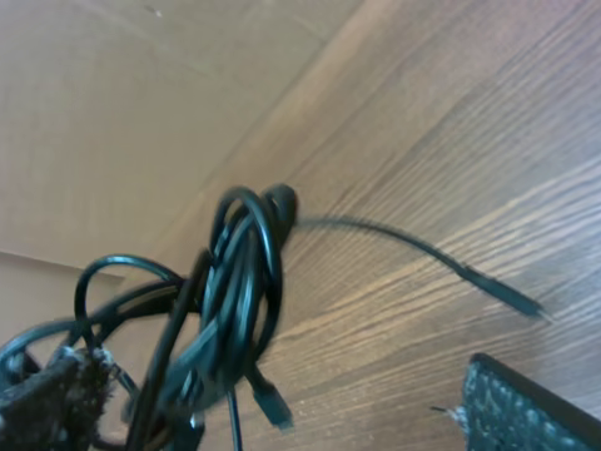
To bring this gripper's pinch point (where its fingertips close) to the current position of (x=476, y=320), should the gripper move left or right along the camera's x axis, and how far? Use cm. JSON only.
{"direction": "right", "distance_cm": 14.0}

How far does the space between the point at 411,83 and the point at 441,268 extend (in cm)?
20.9

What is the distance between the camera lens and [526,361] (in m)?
0.286

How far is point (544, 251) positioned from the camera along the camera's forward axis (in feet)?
0.969

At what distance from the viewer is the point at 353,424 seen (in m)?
0.384

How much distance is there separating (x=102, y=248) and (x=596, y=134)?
3.150 ft

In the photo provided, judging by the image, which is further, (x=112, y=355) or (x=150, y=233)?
(x=112, y=355)

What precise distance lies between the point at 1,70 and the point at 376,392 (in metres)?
0.656

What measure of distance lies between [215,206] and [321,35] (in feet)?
1.117

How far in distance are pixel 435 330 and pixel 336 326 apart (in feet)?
0.386

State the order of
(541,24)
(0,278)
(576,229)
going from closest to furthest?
1. (576,229)
2. (541,24)
3. (0,278)

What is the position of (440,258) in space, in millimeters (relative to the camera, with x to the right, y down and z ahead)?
(122, 29, 358)

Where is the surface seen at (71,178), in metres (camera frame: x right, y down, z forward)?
(-0.434, -0.089, 0.757)

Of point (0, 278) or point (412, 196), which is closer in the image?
point (412, 196)

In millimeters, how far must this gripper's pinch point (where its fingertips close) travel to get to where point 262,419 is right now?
441

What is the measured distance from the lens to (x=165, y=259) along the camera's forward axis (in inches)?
34.21

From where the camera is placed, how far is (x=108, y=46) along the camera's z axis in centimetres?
56.2

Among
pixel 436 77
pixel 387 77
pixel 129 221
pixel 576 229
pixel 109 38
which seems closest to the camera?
pixel 576 229

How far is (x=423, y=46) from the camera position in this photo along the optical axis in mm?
441

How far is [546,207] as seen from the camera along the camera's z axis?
0.990 feet

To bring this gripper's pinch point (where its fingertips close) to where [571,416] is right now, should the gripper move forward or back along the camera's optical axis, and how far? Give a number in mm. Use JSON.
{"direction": "back", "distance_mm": 30}

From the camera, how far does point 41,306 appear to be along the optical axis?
0.981 m

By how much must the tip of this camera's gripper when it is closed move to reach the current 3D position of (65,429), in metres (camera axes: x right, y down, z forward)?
(-0.041, 0.003, -0.022)

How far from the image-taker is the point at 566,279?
28.0cm

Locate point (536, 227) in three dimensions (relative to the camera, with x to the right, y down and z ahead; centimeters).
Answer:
(17.5, 0.1, 30.3)

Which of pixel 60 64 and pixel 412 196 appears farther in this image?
pixel 60 64

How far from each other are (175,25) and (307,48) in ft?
0.621
